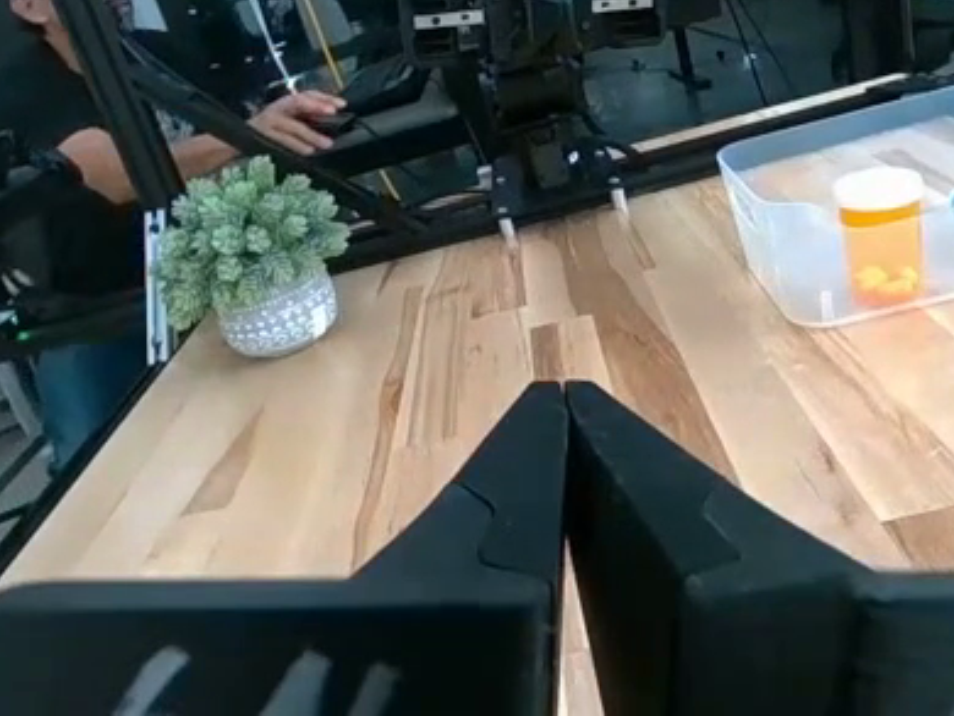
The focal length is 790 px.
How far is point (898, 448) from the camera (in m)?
0.34
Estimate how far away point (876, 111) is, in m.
0.55
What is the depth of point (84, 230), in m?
0.79
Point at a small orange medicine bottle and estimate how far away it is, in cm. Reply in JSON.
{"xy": [879, 194], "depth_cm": 42.3}
